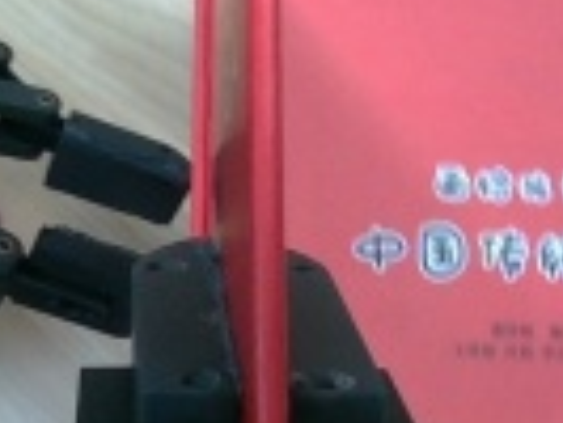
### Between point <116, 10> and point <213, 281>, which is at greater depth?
Point <116, 10> is the more distant one.

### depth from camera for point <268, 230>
About 0.075 meters from the camera.

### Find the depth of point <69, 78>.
Around 0.339 meters.

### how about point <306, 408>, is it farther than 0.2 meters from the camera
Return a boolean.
false

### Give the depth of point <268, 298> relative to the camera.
It's 0.074 meters away.

